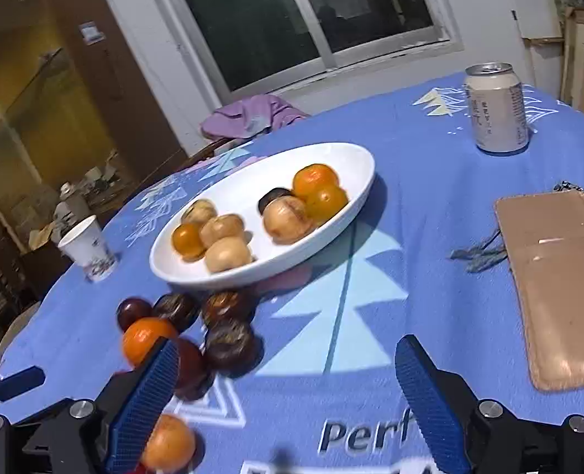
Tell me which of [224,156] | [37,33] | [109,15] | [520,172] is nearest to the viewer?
[520,172]

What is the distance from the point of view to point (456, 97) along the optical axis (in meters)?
0.47

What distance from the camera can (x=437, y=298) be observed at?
0.20 metres

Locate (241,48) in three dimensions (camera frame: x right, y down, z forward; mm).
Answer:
(-241, -910, 1451)

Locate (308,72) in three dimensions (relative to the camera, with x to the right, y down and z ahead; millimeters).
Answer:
(78, -766, 1448)

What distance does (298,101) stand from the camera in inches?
57.04

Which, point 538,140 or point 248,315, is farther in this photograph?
point 538,140

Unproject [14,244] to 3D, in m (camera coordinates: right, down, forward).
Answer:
(-1.653, 0.021, 1.531)

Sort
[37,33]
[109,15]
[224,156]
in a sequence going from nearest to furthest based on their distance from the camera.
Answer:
1. [224,156]
2. [37,33]
3. [109,15]

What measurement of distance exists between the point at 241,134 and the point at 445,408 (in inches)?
50.11

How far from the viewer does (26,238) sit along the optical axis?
1.59 meters

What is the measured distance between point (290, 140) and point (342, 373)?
19.17 inches

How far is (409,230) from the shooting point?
26.8 cm

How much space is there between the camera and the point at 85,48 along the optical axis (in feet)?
3.45

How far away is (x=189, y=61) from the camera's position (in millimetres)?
1401

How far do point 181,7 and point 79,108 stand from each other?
27.61 inches

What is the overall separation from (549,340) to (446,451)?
11.8cm

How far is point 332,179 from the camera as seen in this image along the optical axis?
325 millimetres

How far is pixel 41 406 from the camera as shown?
256 mm

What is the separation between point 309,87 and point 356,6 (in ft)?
1.46

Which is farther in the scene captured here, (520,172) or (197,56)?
(197,56)

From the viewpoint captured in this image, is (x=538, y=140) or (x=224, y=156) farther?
(x=224, y=156)

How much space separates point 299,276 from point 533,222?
192 millimetres
